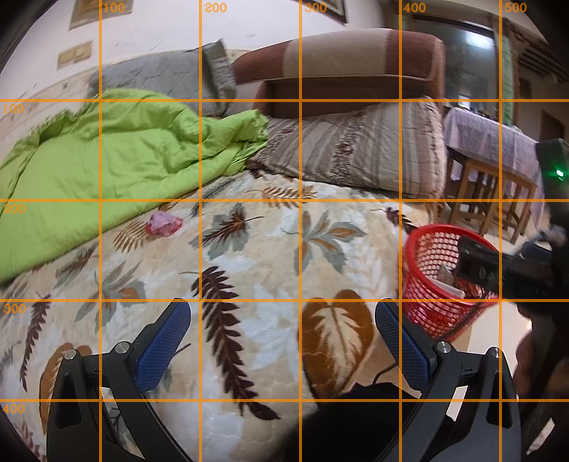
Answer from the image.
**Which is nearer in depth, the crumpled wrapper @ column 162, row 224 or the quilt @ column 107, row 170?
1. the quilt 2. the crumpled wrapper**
2

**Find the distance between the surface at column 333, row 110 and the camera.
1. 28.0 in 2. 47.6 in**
1

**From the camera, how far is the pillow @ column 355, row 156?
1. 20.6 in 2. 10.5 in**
1

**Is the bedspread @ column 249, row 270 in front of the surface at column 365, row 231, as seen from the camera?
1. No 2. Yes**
2

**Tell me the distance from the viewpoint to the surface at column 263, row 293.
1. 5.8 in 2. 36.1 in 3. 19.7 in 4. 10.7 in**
4

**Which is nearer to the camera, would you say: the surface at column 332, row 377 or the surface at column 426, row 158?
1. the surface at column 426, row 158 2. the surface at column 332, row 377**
2

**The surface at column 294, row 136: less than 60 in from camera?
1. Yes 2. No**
1

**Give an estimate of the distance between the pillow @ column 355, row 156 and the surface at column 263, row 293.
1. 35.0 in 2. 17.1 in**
2

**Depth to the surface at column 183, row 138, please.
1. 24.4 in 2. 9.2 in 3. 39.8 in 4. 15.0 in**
1

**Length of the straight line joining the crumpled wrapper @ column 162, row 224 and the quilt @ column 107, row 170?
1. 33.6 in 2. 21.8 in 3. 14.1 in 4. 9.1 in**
3

